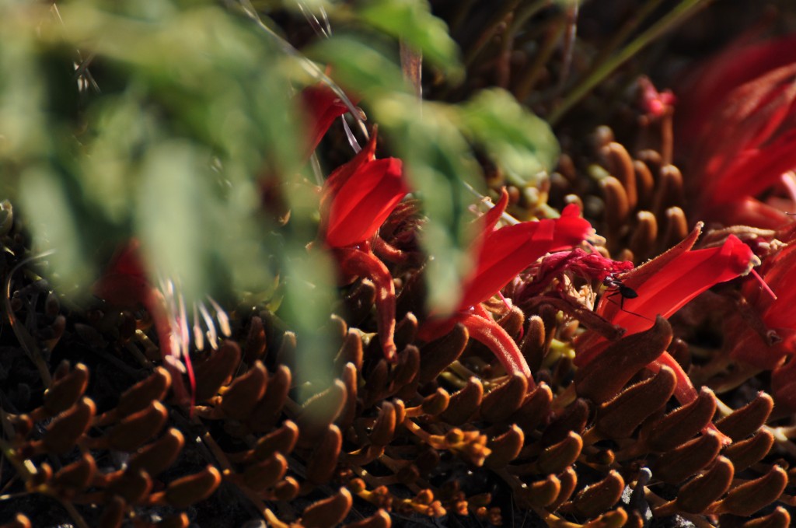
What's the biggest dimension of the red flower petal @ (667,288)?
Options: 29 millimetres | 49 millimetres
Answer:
29 millimetres
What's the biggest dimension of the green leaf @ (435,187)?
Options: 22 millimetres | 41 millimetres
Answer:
22 millimetres
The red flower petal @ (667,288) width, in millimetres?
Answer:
8 millimetres
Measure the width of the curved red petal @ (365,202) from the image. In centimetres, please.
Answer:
0.8 centimetres
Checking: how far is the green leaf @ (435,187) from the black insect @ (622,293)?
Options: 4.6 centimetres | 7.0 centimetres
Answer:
7.0 centimetres
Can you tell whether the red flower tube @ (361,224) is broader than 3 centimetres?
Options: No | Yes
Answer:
No
